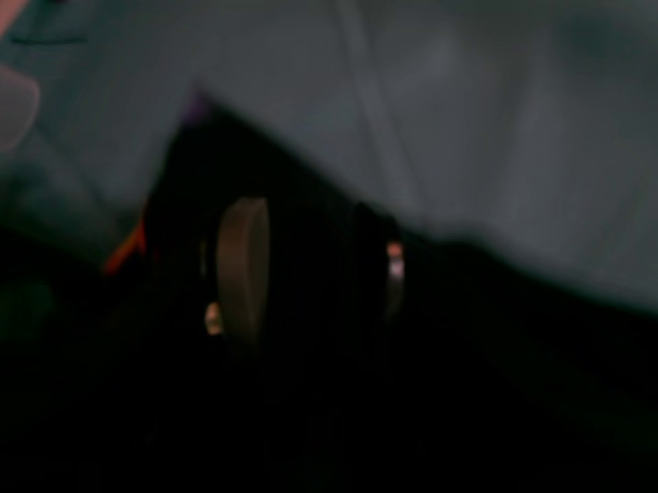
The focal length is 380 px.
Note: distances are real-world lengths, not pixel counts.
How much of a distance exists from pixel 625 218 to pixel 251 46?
210mm

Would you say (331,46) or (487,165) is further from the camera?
(331,46)

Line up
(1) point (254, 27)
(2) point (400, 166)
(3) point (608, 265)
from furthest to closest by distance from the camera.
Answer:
(1) point (254, 27) → (2) point (400, 166) → (3) point (608, 265)

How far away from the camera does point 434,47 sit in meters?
0.180

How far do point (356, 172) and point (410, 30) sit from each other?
7.6 centimetres

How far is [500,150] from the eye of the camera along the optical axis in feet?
0.523

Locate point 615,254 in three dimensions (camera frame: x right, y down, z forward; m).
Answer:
(0.101, 0.003, 0.139)

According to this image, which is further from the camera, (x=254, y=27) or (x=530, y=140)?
(x=254, y=27)

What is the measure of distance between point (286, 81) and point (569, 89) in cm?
13.6

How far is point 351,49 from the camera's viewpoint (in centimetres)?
19.8

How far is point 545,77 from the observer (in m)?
0.159

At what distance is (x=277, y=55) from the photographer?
218mm

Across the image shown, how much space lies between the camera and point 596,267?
0.458 ft

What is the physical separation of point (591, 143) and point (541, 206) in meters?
0.030

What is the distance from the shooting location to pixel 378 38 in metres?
0.194

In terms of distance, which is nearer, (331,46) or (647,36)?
(647,36)

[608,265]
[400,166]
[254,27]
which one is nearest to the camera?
[608,265]

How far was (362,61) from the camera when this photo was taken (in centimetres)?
19.4

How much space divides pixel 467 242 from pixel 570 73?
0.079 metres

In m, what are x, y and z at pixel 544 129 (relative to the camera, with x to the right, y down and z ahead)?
(0.086, -0.047, 0.155)

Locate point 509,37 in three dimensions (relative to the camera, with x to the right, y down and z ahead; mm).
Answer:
(78, -91, 168)

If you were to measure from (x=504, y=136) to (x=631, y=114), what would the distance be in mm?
43

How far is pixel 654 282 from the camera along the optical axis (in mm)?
133
